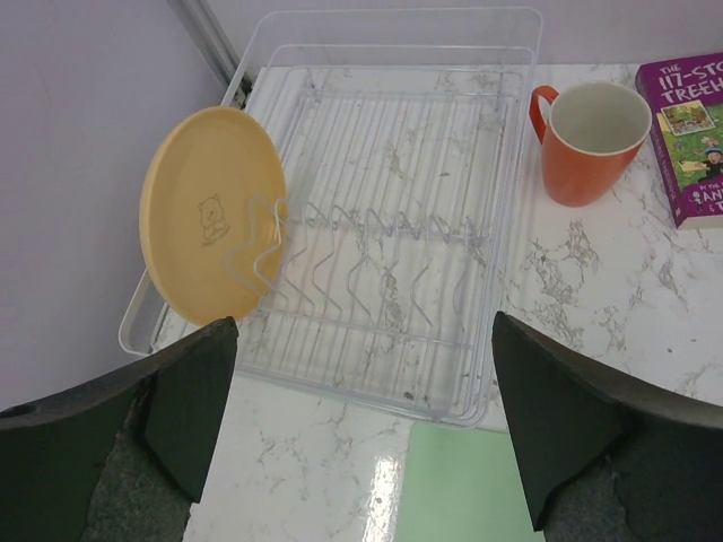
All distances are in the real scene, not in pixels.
Q: Between the point at column 441, row 219 and the point at column 329, row 234, how far is it?
A: Looks like 5.0 inches.
Q: Estimate the camera's range to the point at column 351, row 506.
A: It's about 15.3 inches away.
Q: How far back from the lens is the point at column 642, row 34?
A: 19.1 inches or so.
Q: How long would a straight line from the point at column 642, row 34 to the point at column 351, row 506 be?
A: Close to 22.7 inches.
Q: farther from camera: the point at column 673, row 403 or the point at column 194, row 218?
A: the point at column 194, row 218
Q: Looking at this photo, what's the depth of the point at column 441, row 219?
A: I'd say 19.0 inches.
Q: From the camera, how far is the point at column 329, row 234?
A: Roughly 19.9 inches.
